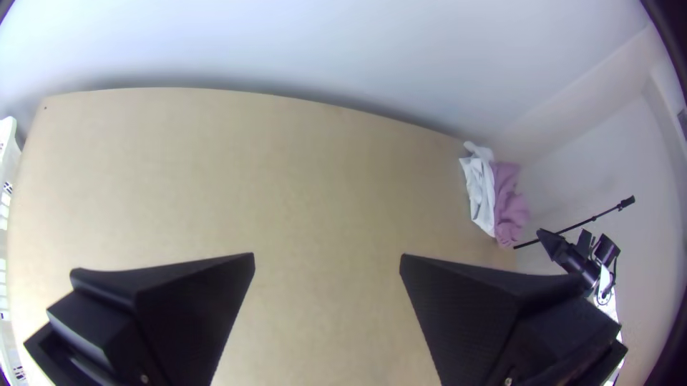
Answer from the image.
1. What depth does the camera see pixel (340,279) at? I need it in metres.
0.335 meters
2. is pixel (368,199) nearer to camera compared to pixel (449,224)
yes
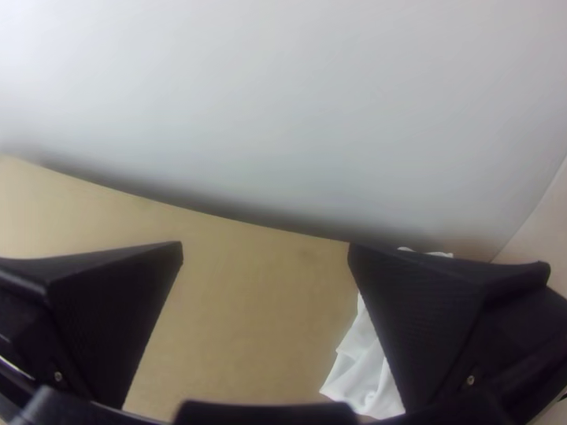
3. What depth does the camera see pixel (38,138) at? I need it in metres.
0.529 meters
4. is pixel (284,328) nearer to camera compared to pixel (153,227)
yes
